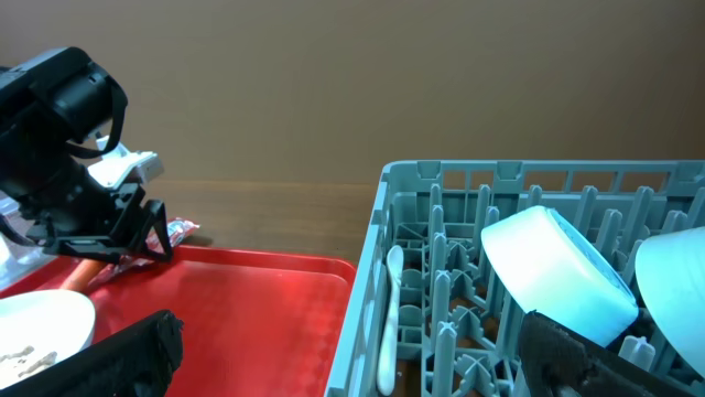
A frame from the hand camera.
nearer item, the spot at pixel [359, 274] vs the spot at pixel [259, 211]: spot at pixel [359, 274]
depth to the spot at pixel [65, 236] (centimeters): 34.5
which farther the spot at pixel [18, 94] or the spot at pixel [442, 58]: spot at pixel [442, 58]
